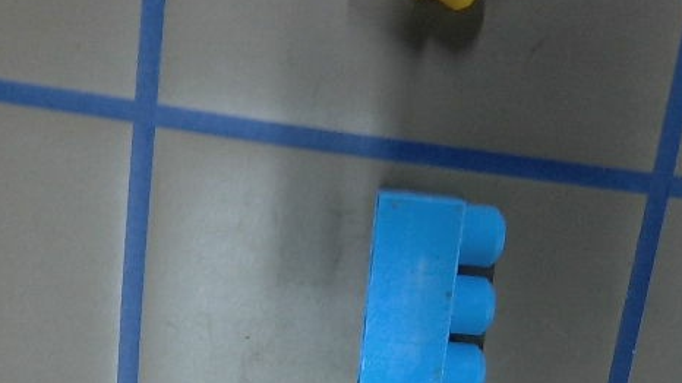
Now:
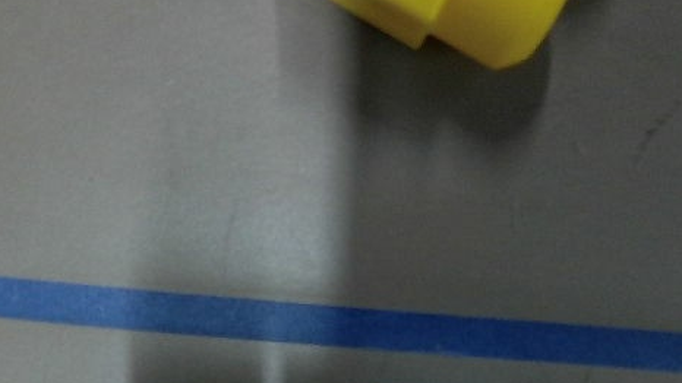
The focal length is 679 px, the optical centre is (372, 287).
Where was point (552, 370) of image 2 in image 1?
[480, 175]
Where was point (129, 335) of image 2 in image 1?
[260, 145]
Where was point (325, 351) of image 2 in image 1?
[362, 159]
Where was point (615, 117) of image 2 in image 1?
[516, 41]
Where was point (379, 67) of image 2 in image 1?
[398, 9]
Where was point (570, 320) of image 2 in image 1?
[490, 148]
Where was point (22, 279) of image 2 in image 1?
[206, 111]
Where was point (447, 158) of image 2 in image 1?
[430, 58]
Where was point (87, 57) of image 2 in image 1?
out of view
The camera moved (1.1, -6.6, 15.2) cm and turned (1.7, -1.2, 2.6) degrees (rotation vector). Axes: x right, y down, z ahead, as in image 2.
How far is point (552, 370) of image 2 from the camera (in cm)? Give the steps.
Same point in image 1: (480, 175)
Lens distortion: small
Corrected for the turn = (480, 175) rotated by (-1.7, 1.2, -2.6) degrees = (489, 190)
Parallax in y = 190 - 370 = -180 px
Pixels from centre = 190 - 287 = -97 px
Depth = (focal length × move down - pixels from centre × move ahead) / parallax = (679 × (-6.6) - (-97) × 15.2) / (-180) = (-4481.4 - (-1474.4)) / (-180) = -3007 / (-180) = 16.7 cm
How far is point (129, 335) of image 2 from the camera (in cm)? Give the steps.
Same point in image 1: (260, 145)
Lens distortion: small
Corrected for the turn = (260, 145) rotated by (-1.7, 1.2, -2.6) degrees = (269, 171)
Parallax in y = 171 - 335 = -164 px
Pixels from centre = 171 - 287 = -116 px
Depth = (focal length × move down - pixels from centre × move ahead) / parallax = (679 × (-6.6) - (-116) × 15.2) / (-164) = (-4481.4 - (-1763.2)) / (-164) = -2718.2 / (-164) = 16.6 cm
